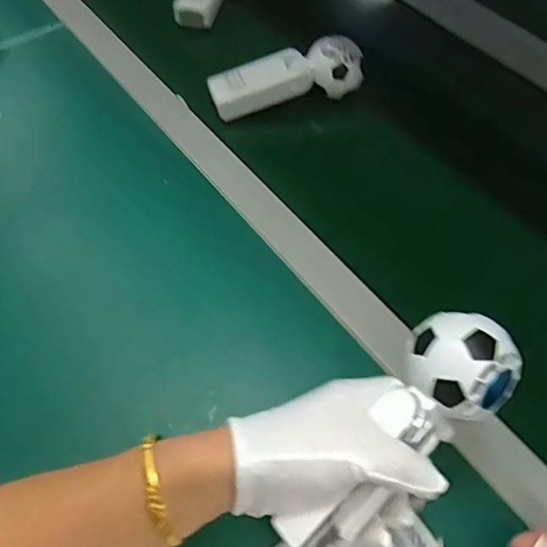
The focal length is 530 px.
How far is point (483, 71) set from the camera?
0.602m

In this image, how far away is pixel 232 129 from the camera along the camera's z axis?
0.582m

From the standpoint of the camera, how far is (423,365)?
30.2cm

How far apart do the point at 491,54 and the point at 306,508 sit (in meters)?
0.540

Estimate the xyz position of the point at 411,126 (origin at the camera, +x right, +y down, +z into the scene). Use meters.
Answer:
(0.166, -0.176, 0.629)

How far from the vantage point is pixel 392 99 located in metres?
0.622

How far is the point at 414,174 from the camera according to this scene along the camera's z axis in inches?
24.94

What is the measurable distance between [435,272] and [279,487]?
41.3cm

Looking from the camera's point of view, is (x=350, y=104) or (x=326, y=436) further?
(x=350, y=104)

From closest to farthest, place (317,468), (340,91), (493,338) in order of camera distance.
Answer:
(317,468), (493,338), (340,91)

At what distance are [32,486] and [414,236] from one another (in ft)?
1.590

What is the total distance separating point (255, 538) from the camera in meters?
0.339

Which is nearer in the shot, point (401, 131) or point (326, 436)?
point (326, 436)

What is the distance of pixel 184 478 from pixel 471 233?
1.538 feet

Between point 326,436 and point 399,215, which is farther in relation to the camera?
point 399,215

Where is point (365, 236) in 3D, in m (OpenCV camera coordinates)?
(0.111, -0.044, 0.632)

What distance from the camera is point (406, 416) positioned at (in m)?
0.292

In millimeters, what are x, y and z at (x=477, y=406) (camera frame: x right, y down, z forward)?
(115, 75, 295)

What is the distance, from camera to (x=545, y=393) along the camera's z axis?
0.551 metres

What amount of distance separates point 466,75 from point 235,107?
27.0 cm

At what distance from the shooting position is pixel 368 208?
2.083 ft

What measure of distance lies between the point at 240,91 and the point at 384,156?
191 mm

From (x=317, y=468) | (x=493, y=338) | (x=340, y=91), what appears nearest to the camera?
(x=317, y=468)
